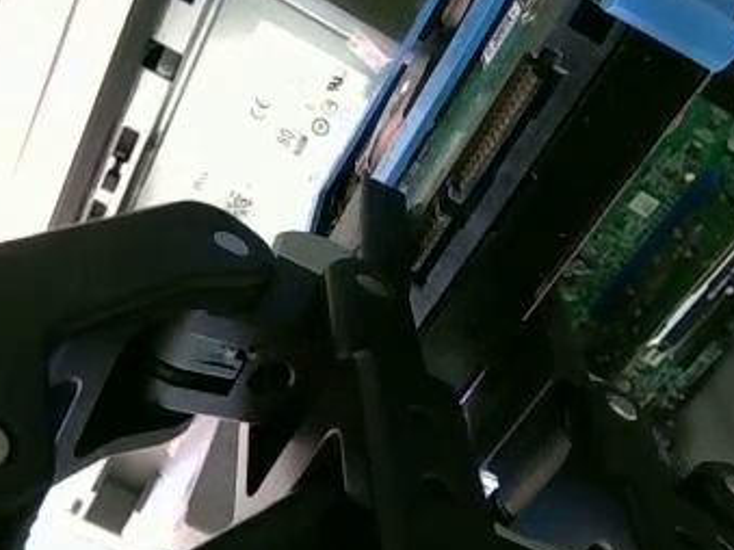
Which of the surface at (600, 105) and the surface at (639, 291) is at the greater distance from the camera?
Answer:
the surface at (639, 291)
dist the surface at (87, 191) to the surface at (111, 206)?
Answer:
roughly 0.4 inches
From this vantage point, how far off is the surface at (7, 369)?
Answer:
roughly 3.0 inches
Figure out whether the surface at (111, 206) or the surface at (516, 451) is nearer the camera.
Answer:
the surface at (516, 451)
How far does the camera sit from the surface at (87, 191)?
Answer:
roughly 13.1 inches
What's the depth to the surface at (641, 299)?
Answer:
roughly 17.9 inches
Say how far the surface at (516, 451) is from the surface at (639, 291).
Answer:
roughly 14.1 inches
